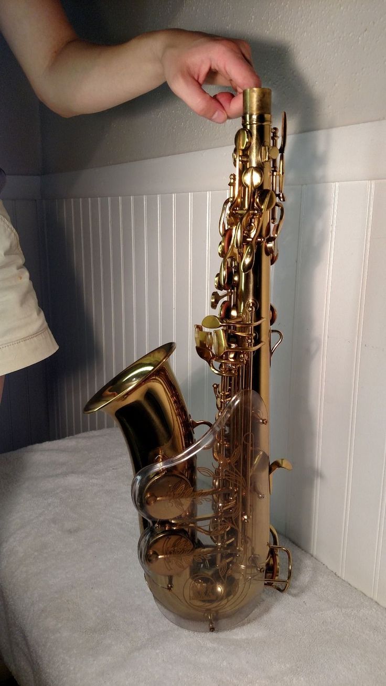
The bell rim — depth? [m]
About 0.941 m.
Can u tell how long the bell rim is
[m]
About 0.122 m.
